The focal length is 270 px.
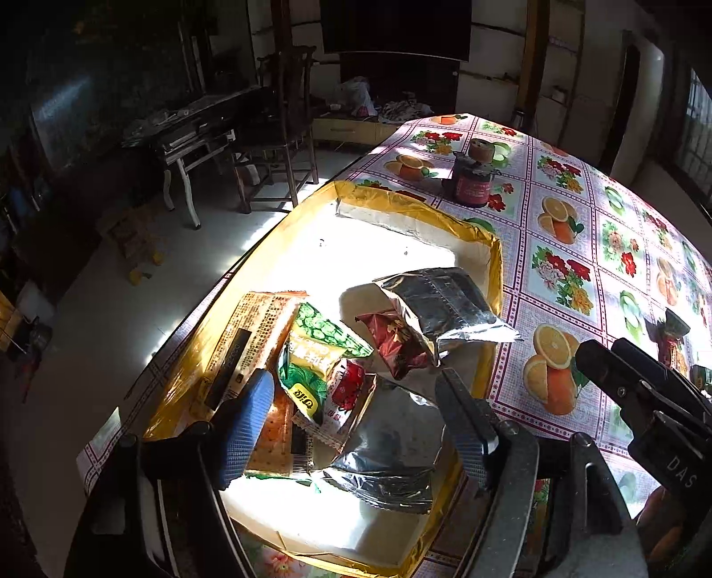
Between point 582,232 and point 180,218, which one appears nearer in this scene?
point 582,232

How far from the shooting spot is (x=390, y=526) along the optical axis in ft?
0.428

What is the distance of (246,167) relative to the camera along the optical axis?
5.632 ft

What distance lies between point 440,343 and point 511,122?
7.396 ft

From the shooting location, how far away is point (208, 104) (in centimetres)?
114.1

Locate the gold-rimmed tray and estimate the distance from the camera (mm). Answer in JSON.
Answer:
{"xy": [491, 266], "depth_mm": 236}

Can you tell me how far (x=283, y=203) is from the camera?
166.3cm

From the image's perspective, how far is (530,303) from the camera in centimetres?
23.7

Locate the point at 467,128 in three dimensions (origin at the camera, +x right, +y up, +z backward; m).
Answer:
(0.229, 0.349, -0.445)

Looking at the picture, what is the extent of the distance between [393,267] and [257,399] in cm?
19.5

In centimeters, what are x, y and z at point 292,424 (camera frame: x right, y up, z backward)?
(-3.9, -7.8, -15.6)

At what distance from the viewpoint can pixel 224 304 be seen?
0.605ft

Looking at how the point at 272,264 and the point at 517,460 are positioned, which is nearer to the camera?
the point at 517,460

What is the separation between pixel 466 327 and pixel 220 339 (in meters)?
0.171

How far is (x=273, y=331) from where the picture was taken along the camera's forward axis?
0.165 m

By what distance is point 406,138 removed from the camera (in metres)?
0.467

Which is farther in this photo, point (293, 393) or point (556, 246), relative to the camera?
point (556, 246)

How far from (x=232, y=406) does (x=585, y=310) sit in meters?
0.334
